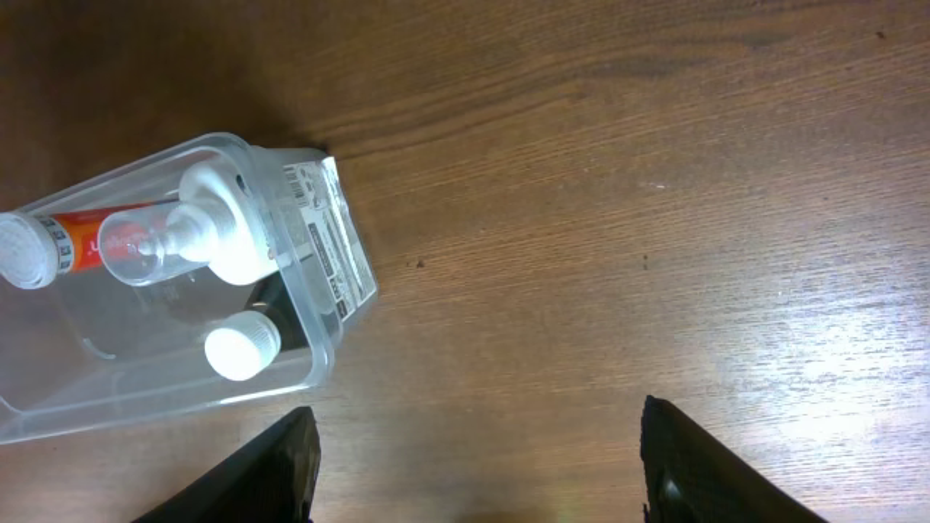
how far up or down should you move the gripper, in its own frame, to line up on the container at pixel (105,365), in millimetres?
Move the gripper 184 millimetres down.
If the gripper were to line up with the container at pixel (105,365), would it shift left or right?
From what I can see, left.
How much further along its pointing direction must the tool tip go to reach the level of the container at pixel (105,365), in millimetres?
About 261 millimetres.
